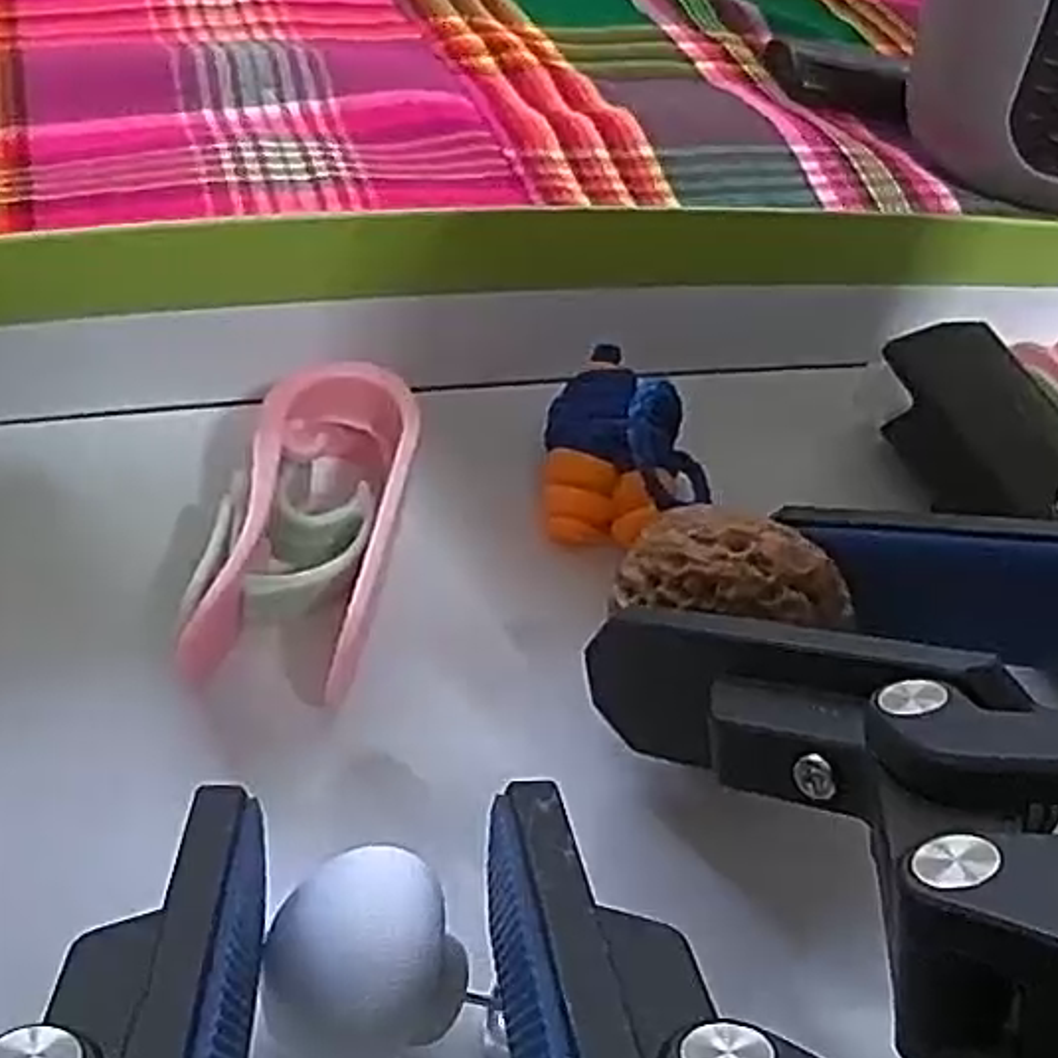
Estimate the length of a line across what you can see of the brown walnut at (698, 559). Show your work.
True span ≈ 2.8 cm
Opposite edges: (621, 552), (840, 573)
Apparent span = sqrt((840 - 621)^2 + (573 - 552)^2) = 220 px
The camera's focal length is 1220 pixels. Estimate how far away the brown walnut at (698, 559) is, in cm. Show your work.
Depth = focal length * true span / apparent span = 1220 * 2.8 / 220 = 15.5 cm
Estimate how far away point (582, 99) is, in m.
0.263
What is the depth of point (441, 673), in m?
0.159
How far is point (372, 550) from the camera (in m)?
0.149
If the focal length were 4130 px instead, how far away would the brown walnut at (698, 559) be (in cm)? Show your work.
Depth = focal length * true span / apparent span = 4130 * 2.8 / 220 = 52.6 cm
